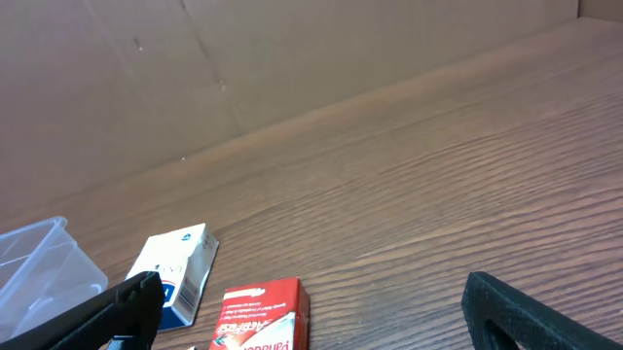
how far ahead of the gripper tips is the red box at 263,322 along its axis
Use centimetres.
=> 10.1
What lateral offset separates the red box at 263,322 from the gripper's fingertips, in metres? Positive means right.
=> -0.036
